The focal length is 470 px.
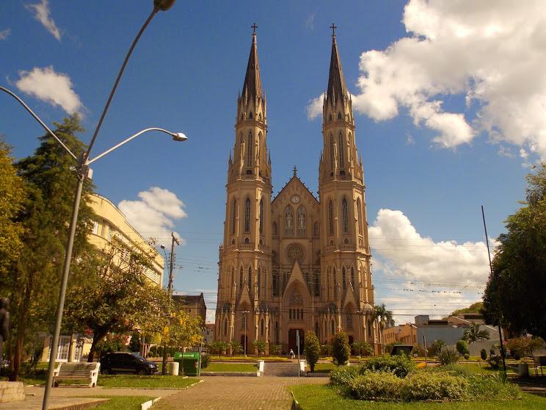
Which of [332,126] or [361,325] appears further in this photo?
[332,126]

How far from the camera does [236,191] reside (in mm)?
73000

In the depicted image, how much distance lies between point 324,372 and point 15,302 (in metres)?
21.6

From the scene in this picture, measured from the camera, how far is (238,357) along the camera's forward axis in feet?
183

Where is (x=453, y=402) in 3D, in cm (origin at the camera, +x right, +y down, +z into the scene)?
(520, 567, 1350)

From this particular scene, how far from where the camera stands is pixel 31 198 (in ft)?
73.4

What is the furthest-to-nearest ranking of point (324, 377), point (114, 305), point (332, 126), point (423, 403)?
point (332, 126) → point (324, 377) → point (114, 305) → point (423, 403)

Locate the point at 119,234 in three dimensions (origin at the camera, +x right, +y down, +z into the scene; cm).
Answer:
(-1686, 319, 5172)

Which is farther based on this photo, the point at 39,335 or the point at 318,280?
the point at 318,280

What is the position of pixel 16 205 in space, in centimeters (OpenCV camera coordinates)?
(-1141, 2, 2089)

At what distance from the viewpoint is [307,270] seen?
240 ft

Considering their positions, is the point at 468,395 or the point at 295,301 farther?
the point at 295,301

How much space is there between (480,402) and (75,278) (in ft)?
59.4

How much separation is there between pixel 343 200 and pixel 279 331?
21.9m

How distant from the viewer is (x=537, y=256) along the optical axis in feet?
87.5

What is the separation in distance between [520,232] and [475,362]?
70.7ft

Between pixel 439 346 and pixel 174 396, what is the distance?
41.5 meters

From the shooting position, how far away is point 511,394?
14656mm

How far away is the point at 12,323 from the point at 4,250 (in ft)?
20.6

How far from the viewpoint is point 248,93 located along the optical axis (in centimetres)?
7956

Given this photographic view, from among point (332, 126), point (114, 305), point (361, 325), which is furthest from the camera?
point (332, 126)

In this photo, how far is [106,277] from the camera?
28.1 meters

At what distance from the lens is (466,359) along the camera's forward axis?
4900 centimetres
